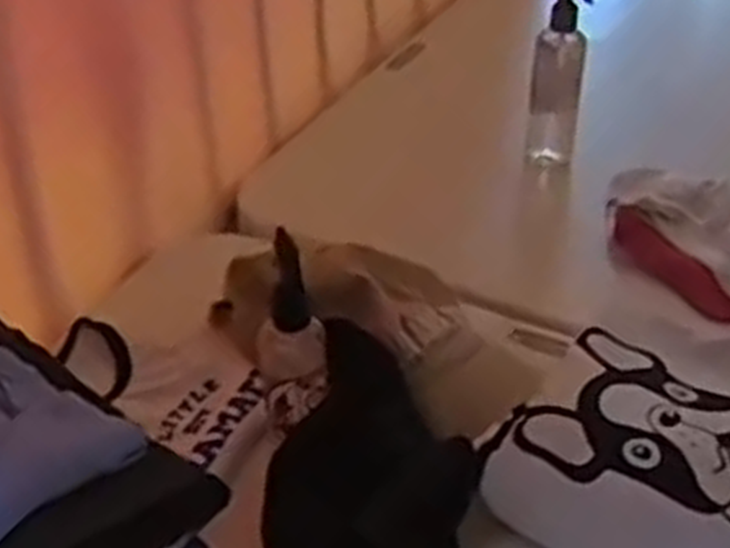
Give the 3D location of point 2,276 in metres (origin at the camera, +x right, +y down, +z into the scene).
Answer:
(-0.285, 0.002, 0.914)

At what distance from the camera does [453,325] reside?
2.921ft

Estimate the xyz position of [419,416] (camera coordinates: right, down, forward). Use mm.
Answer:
(39, 102, 829)

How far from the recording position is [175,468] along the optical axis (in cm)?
67.8

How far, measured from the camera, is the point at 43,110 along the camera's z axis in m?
0.91

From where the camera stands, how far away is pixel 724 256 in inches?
40.96

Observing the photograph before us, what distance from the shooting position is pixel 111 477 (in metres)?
0.64

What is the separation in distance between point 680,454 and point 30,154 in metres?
0.53

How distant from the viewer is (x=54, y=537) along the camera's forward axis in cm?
61.9

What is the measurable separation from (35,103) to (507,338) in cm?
41.9

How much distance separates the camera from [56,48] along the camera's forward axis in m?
0.90

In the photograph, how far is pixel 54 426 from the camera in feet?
2.14

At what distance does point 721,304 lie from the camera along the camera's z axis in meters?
1.01

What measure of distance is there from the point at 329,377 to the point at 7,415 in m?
0.23

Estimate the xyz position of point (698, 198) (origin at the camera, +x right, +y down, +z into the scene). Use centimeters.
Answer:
(31.2, -7.0, 109.4)
